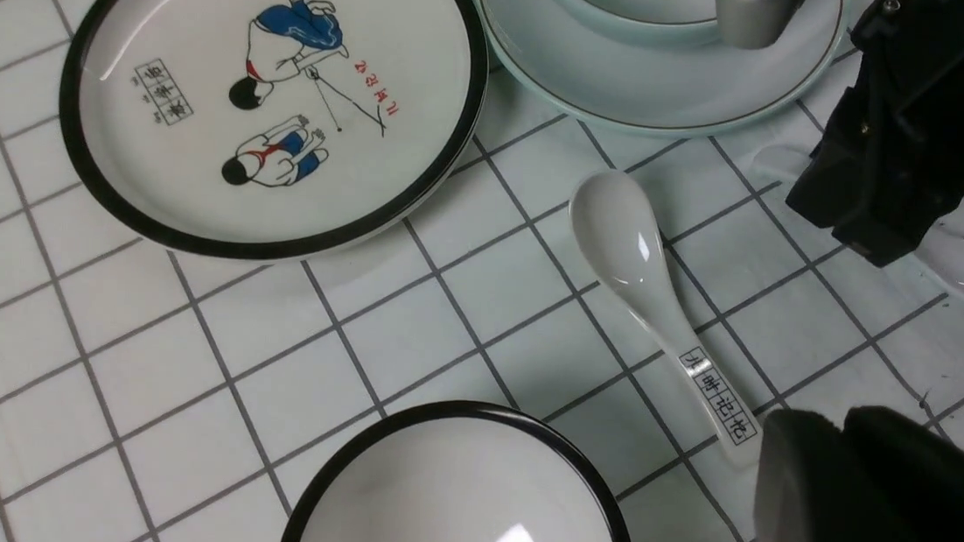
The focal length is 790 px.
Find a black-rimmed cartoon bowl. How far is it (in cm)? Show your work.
Position in the image: (275, 80)
Edge pixels: (60, 102), (481, 102)
Size in the image = 481 - 60 = 421 px
Physical size ≈ 18.2 cm
Distance from the camera = focal length × physical size / size in the image = 790 × 18.2 / 421 = 34.2 cm
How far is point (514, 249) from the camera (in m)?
0.346
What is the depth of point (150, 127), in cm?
35.8
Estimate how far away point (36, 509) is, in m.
0.302
